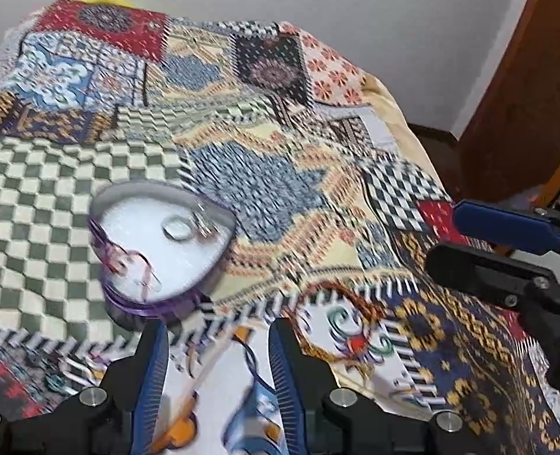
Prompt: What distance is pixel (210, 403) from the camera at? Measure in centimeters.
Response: ~16.0 cm

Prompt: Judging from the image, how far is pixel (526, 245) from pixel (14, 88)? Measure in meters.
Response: ~0.493 m

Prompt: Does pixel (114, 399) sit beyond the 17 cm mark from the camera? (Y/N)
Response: N

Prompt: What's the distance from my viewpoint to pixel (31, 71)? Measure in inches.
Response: ~14.0 in

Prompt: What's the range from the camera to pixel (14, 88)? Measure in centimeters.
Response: ~31.6 cm

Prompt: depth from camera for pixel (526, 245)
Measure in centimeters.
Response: ~14.6 cm

